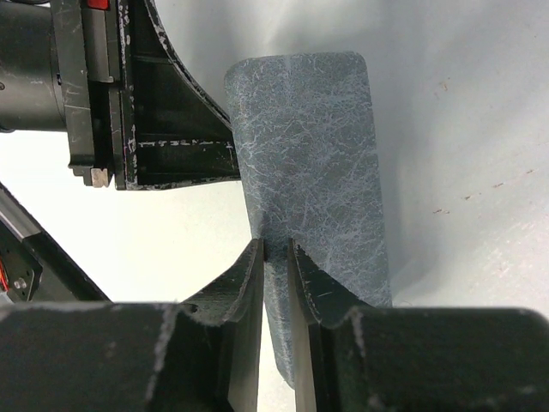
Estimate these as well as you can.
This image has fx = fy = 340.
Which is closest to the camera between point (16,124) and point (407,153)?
point (16,124)
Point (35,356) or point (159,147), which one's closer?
point (35,356)
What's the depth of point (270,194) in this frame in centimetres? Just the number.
15.4
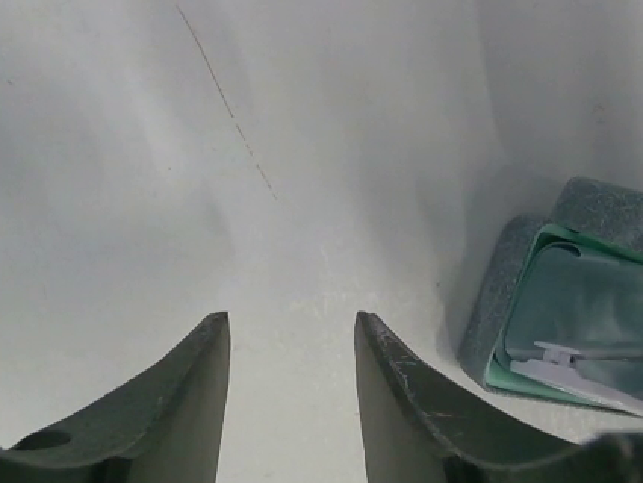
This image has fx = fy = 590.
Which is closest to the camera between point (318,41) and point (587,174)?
point (318,41)
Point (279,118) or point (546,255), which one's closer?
point (279,118)
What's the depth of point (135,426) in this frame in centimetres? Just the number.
7.8
